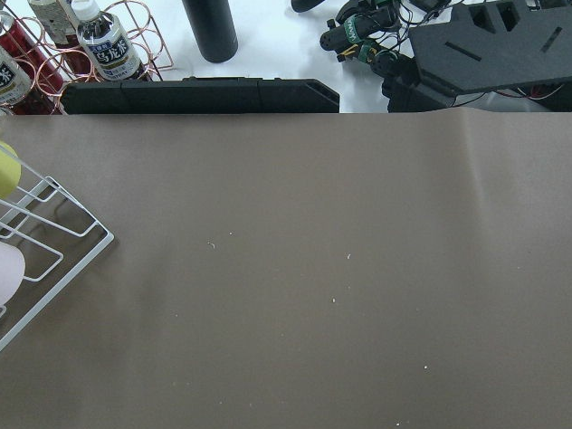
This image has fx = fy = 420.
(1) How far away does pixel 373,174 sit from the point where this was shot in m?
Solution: ~0.539 m
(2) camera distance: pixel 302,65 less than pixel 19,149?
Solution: no
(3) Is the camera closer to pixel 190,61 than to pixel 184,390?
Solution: no
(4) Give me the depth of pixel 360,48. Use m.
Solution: ~0.697 m
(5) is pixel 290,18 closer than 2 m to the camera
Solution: yes
